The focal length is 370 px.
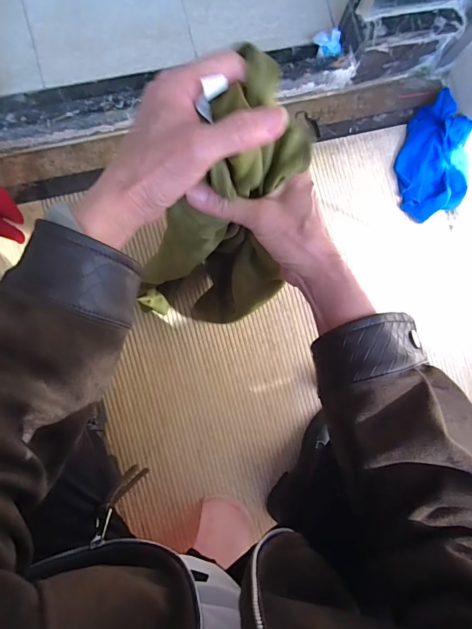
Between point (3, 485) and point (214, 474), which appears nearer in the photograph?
point (3, 485)

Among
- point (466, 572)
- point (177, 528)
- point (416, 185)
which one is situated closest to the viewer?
point (466, 572)

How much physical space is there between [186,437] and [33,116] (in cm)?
61.9

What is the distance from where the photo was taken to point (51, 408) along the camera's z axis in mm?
224

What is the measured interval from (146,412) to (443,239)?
0.674 metres

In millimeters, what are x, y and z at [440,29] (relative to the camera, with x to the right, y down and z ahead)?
(384, -534, 695)

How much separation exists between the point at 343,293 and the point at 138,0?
2.720 feet

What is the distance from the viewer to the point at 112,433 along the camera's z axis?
66.1cm

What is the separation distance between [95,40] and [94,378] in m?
0.777

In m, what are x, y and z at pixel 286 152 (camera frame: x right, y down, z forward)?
(0.036, -0.117, 0.269)

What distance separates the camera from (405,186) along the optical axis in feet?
2.429

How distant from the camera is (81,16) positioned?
29.20 inches

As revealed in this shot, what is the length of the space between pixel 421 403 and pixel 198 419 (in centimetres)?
50.1

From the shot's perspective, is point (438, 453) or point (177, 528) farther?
point (177, 528)

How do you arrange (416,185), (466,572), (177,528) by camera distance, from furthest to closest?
(416,185), (177,528), (466,572)

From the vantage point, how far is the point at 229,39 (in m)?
0.756

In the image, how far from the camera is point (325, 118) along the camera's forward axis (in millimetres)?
780

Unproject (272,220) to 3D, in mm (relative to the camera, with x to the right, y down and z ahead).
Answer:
(26, -66, 263)

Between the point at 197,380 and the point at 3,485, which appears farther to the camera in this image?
the point at 197,380

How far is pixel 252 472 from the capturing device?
679 millimetres

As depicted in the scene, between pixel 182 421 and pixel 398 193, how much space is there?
2.017 feet

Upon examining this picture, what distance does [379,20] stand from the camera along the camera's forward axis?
2.211 ft

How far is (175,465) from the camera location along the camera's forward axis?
673 mm
